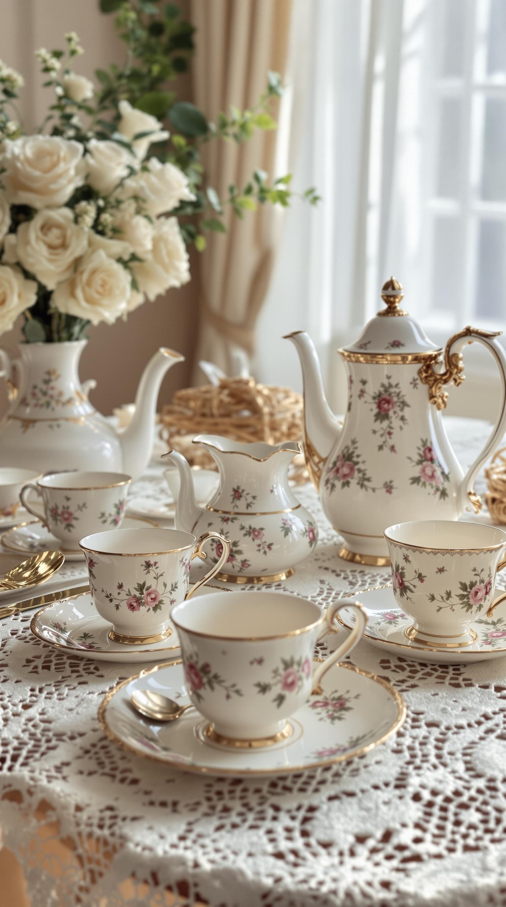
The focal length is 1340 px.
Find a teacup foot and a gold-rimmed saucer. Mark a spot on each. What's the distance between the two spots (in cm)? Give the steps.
Teacup foot: at (246, 743), depth ≈ 66.1 cm
Gold-rimmed saucer: at (311, 739), depth ≈ 66.9 cm
Difference in the image plane ≈ 3.2 cm
Depth difference = 66.9 - 66.1 = 0.8 cm
Distance = √(difference in the image plane² + depth difference²) = √(3.2² + 0.8²) = 3.3 cm
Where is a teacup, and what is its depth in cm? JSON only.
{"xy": [255, 660], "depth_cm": 64.8}
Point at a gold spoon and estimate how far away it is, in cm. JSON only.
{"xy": [157, 706], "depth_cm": 69.6}
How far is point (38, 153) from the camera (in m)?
1.10
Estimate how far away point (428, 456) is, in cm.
97.6
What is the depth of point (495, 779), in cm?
65.5
